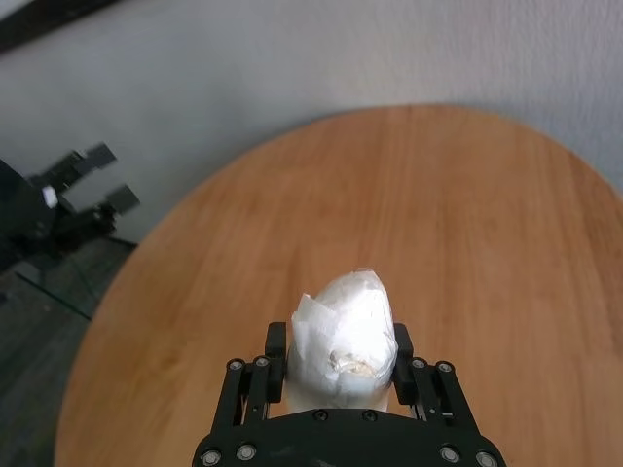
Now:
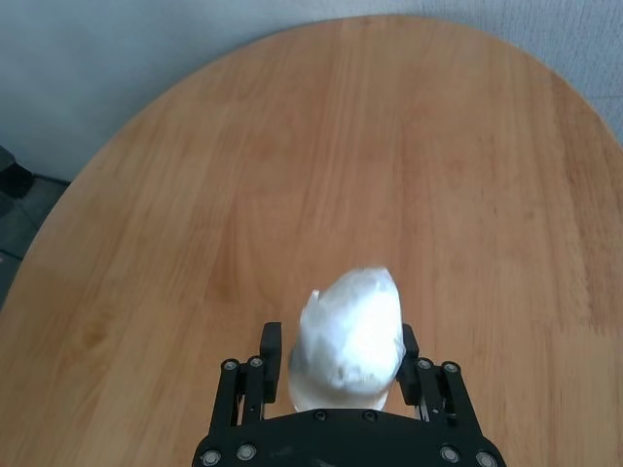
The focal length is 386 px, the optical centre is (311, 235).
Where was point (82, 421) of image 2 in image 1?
[156, 432]
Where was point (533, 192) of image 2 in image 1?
[558, 245]
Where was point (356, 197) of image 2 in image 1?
[405, 248]
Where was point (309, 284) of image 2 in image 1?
hidden
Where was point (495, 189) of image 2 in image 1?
[525, 242]
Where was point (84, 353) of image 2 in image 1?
[159, 374]
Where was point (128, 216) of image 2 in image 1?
[202, 260]
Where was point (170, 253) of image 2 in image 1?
[240, 291]
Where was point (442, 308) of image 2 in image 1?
[482, 339]
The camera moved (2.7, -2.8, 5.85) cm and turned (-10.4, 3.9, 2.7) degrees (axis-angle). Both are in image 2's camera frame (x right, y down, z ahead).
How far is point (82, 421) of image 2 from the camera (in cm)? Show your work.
Match in image 1: (156, 432)
Lens distortion: small
With the camera's turn undone = (156, 432) rotated by (10.4, -3.9, -2.7) degrees = (145, 362)
Disparity in x = 145 - 82 = 63 px
Pixels from centre = 145 - 311 = -166 px
Depth = (focal length · move right - pixels from centre · move ahead) / disparity = (386 · 2.7 - (-166) · 5.85) / 63 = (1042.2 - (-971.1)) / 63 = 2013.3 / 63 = 32.0 cm
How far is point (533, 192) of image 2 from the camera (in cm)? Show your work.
Match in image 1: (558, 245)
Lens distortion: small
With the camera's turn undone = (558, 245) rotated by (10.4, -3.9, -2.7) degrees = (524, 165)
Disparity in y = 165 - 192 = -27 px
Pixels from centre = 165 - 235 = -70 px
Depth = (focal length · move down - pixels from centre · move ahead) / disparity = (386 · (-2.8) - (-70) · 5.85) / (-27) = (-1080.8 - (-409.5)) / (-27) = -671.3 / (-27) = 24.9 cm
